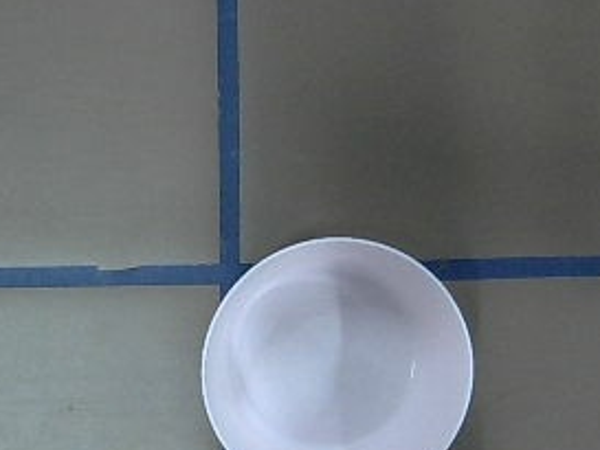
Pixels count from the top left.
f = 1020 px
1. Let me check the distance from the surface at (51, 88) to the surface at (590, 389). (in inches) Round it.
12
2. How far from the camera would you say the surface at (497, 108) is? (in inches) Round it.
20
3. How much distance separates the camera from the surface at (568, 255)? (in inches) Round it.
20
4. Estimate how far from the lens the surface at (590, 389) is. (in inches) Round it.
20
